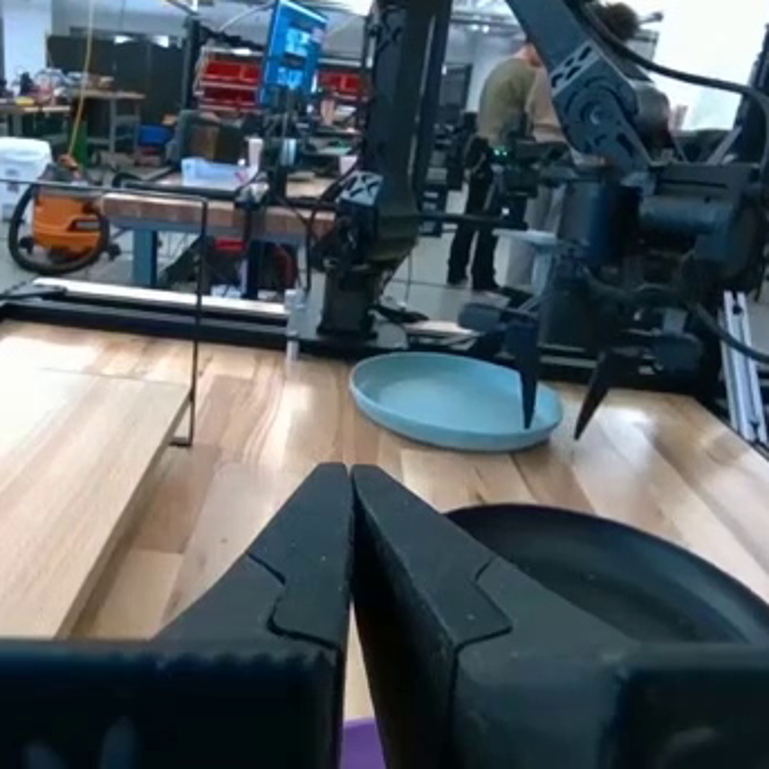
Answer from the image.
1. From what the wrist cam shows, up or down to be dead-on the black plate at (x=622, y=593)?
down
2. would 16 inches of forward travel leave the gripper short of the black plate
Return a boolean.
false
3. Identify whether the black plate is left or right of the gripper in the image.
right
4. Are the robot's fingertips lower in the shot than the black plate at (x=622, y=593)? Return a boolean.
false
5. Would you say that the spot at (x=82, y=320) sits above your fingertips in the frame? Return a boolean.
true
